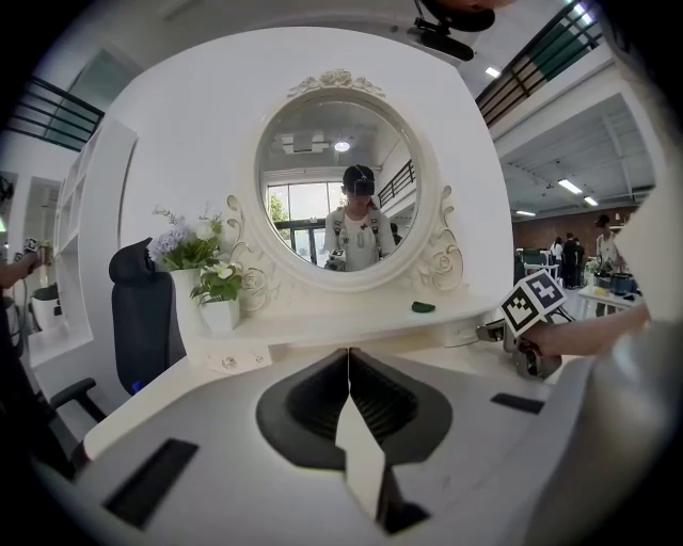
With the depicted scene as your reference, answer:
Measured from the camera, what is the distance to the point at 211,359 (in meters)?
0.262

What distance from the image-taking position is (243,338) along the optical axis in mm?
270

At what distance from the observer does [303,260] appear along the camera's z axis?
0.393 metres

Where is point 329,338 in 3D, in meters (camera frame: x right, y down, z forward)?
(-0.029, 0.124, 0.285)

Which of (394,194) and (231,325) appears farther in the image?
(394,194)

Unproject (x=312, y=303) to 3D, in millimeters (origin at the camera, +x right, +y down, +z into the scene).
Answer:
(-82, 81, 400)

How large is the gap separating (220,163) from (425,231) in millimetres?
590

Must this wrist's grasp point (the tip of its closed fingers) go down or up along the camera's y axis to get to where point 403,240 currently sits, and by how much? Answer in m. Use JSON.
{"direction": "up", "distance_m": 0.134}

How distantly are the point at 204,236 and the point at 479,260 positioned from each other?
0.778m

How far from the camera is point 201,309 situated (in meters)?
0.272

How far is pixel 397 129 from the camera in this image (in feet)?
1.318

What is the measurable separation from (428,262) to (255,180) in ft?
1.650

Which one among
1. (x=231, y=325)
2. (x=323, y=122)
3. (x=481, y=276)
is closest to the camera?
(x=231, y=325)

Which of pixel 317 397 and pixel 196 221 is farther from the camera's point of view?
pixel 196 221

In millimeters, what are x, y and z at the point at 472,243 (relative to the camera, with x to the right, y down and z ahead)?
(414, -91, 444)

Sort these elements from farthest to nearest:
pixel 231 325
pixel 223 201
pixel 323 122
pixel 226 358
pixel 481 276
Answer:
pixel 481 276, pixel 323 122, pixel 223 201, pixel 231 325, pixel 226 358

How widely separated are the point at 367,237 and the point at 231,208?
0.364 m

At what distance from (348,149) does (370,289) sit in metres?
0.411

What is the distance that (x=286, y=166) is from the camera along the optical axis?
396 mm

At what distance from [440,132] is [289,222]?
582 millimetres

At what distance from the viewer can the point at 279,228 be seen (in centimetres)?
40.2

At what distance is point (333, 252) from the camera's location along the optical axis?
41.9cm

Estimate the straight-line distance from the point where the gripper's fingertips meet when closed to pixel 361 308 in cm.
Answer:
30.5

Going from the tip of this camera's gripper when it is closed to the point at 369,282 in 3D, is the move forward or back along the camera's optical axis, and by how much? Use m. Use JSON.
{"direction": "forward", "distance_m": 0.284}

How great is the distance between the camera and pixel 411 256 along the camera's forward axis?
395 millimetres

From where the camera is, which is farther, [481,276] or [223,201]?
[481,276]

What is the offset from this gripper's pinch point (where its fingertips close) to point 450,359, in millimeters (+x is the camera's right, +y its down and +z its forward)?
(219, 137, 175)
